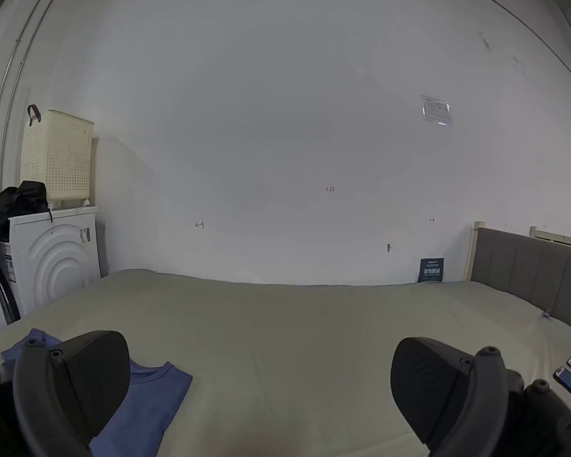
Prompt: Determine whether the blue short-sleeved cotton shirt @ 145,407 is positioned at a distance of less than 600 millimetres from the camera.
(A) Yes
(B) No
Response: (A)

Prompt: For this image, determine the depth of the pale olive bed sheet @ 294,329.
(A) 680 millimetres
(B) 317 millimetres
Response: (A)

Prompt: Find the distance between the pale olive bed sheet @ 294,329 and point 349,133.
(A) 1913 millimetres
(B) 917 millimetres
Response: (B)

Prompt: Please verify whether the lens is less than 2200 millimetres from point 242,254.
(A) Yes
(B) No
Response: (A)

Prompt: Next: point 122,360 or point 349,133, which is closer to the camera?
(A) point 349,133
(B) point 122,360
Response: (B)

